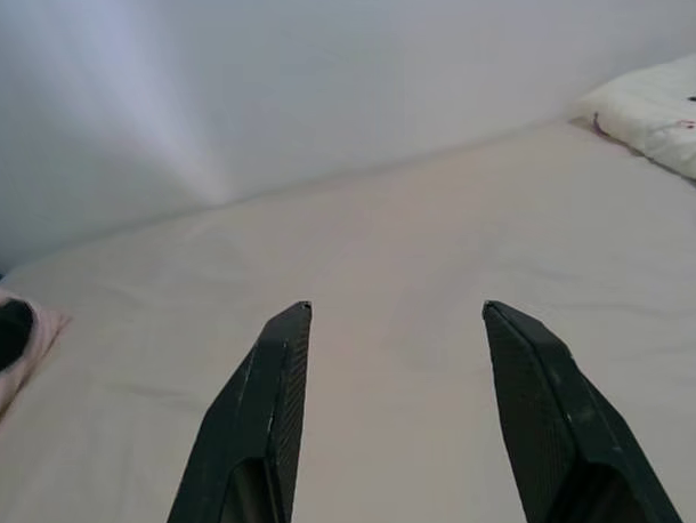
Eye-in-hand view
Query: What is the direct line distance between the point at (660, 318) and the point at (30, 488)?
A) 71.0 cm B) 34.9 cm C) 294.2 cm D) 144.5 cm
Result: A
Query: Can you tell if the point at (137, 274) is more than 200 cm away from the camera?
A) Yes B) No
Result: B
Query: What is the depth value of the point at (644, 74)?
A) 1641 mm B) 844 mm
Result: B
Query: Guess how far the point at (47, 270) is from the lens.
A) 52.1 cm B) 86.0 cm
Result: B
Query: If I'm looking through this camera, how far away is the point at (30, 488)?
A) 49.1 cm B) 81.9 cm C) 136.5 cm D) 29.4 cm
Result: A
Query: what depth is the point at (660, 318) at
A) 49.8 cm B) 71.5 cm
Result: A
